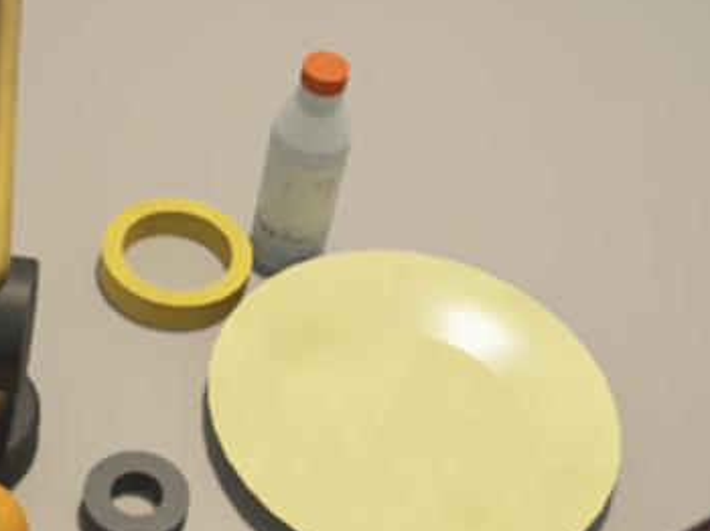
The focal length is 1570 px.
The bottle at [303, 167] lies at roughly 40 inches from the camera.
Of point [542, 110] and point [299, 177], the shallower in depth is point [299, 177].
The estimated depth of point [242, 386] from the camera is 39 inches.
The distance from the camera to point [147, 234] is 43 inches.
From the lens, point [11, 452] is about 36 inches away.
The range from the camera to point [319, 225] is 42 inches.
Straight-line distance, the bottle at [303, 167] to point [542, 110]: 12 inches.
